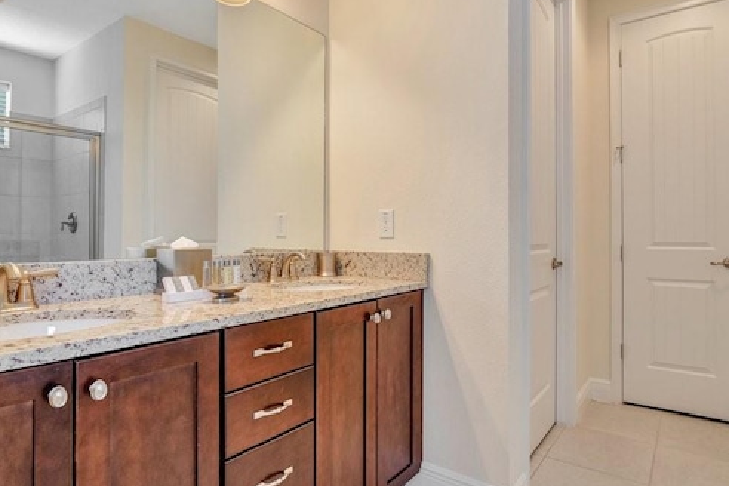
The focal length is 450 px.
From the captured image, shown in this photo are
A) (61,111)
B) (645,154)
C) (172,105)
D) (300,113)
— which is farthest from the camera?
(645,154)

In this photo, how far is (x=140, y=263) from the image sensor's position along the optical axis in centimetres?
152

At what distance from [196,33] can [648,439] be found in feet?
9.18

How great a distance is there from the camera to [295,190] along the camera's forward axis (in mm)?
2104

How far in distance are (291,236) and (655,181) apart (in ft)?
7.05

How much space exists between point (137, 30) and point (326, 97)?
2.74ft

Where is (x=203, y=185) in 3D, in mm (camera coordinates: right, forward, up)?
(-605, 1755, 218)

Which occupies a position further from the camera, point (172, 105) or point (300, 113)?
point (300, 113)

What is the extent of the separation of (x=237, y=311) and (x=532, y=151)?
61.1 inches

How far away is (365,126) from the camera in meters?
2.01

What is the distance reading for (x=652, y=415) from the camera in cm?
251

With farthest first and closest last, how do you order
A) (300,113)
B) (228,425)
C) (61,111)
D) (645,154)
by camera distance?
1. (645,154)
2. (300,113)
3. (61,111)
4. (228,425)

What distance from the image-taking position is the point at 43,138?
136 centimetres

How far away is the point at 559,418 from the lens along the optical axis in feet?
8.05

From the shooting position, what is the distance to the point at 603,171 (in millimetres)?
2748

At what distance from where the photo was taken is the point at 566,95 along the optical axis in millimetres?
2379

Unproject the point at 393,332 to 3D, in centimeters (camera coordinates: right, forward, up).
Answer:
(11, 166, -33)

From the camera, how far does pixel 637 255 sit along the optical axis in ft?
8.62

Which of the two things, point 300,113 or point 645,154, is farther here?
point 645,154

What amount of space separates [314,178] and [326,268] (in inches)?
17.2

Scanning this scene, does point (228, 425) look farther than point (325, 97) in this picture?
No

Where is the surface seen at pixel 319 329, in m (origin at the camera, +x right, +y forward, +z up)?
(-0.13, 1.36, -0.26)

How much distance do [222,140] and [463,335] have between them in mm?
1232
